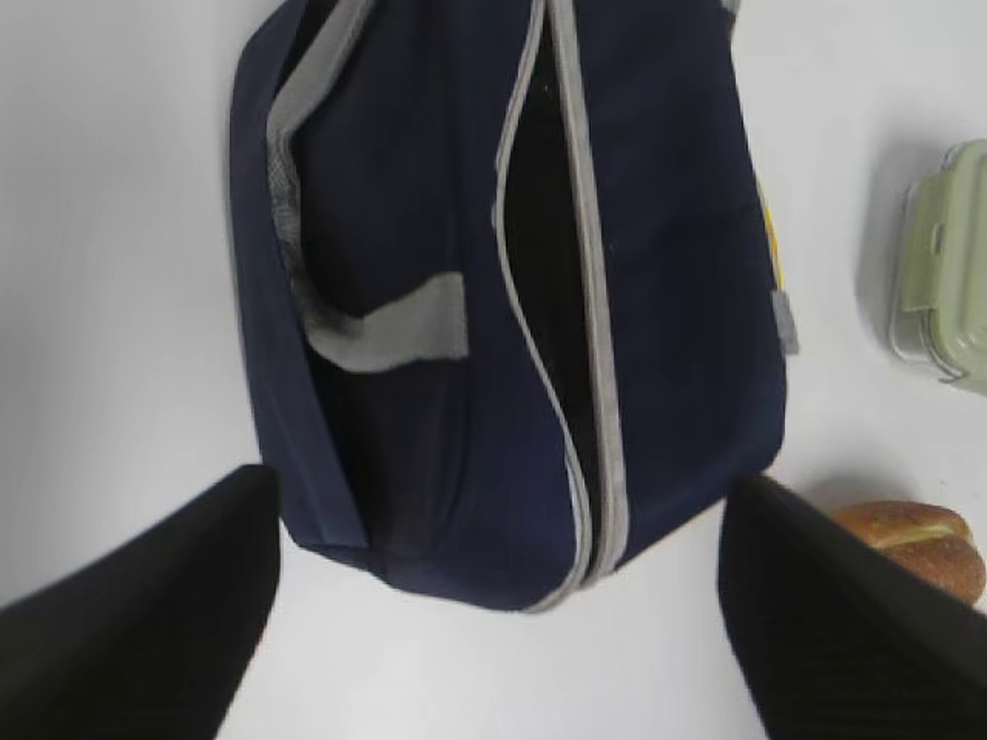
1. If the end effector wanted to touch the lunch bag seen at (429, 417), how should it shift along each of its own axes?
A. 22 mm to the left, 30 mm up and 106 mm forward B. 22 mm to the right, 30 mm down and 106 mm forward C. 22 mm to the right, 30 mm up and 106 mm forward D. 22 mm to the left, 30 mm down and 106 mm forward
D
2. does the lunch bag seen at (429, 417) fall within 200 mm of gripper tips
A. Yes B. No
A
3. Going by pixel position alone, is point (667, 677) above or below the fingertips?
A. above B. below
B
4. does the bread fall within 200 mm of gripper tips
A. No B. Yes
A
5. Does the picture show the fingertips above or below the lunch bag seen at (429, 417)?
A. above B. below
B
